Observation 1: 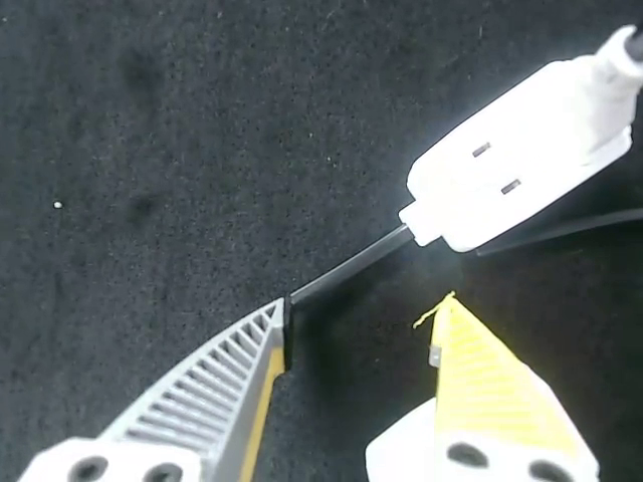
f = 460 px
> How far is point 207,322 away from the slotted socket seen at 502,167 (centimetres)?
9.6
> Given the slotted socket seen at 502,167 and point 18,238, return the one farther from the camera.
point 18,238
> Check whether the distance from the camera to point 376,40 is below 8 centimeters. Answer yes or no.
No
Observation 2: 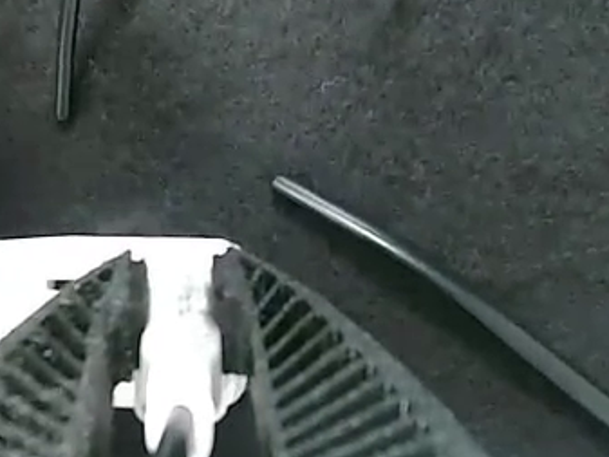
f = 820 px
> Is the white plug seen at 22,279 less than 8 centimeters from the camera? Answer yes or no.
No
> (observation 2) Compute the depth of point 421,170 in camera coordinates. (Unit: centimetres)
15.9
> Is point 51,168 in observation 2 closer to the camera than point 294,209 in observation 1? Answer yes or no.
No
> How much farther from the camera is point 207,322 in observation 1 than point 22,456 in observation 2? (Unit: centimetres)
5.4
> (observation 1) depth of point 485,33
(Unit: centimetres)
14.1
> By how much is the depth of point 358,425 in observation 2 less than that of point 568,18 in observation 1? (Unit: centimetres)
4.2
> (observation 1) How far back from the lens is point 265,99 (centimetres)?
14.6
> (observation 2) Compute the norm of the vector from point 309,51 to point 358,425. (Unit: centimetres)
8.9
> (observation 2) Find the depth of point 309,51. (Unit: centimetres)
16.3
